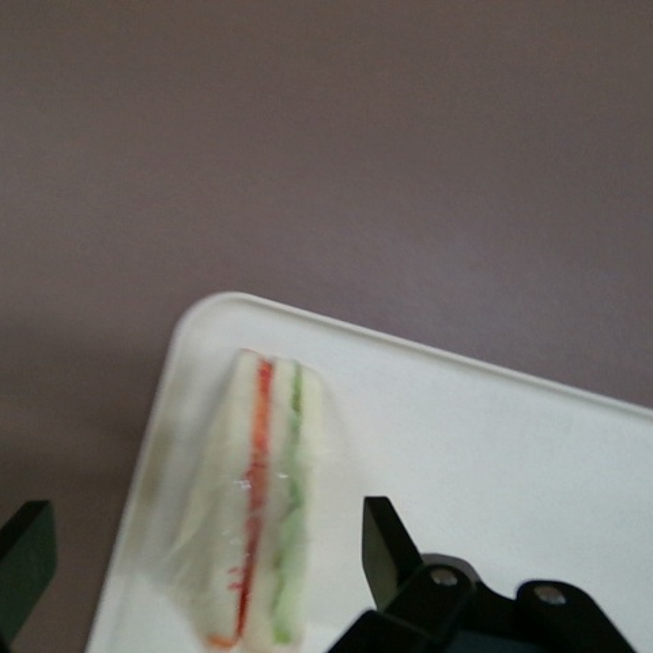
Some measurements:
Give the pixel coordinates of a sandwich.
x=257, y=517
